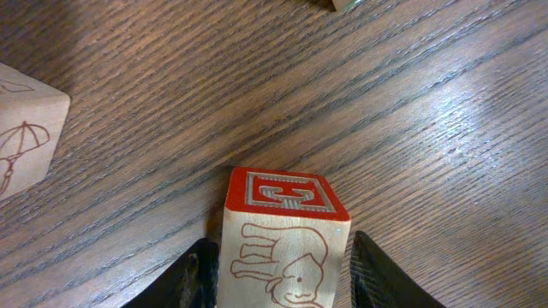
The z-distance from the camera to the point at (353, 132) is 0.09 m.
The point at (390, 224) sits 0.10 m from the camera.
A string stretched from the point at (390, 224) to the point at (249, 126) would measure 0.06 m.
